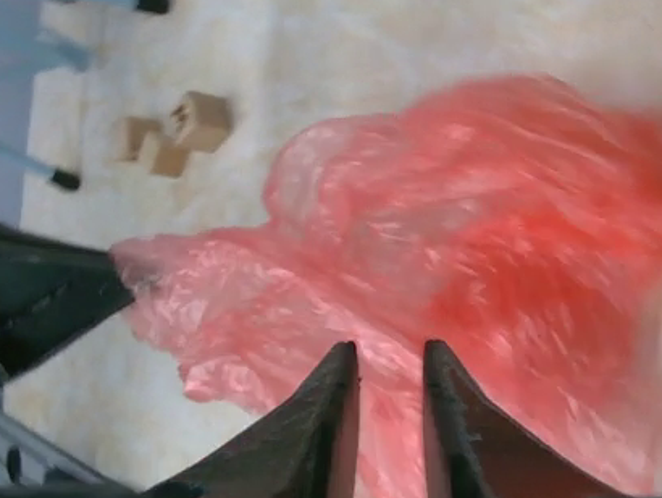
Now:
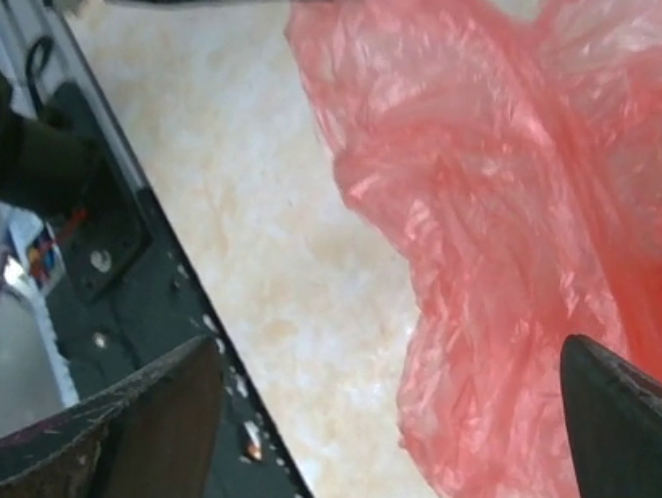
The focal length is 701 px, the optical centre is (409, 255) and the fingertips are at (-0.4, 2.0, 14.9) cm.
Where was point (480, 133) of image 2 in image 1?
[252, 299]
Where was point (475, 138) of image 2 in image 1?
[250, 304]
